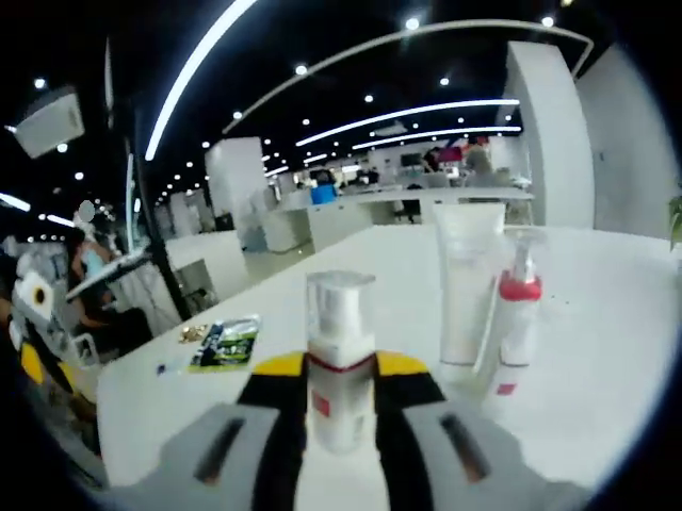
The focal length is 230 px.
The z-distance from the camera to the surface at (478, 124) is 4.11 m.
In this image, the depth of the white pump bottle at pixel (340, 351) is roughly 0.09 m.
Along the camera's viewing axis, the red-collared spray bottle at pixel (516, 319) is 0.11 m out.
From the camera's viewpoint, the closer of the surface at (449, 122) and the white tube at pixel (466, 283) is the white tube at pixel (466, 283).
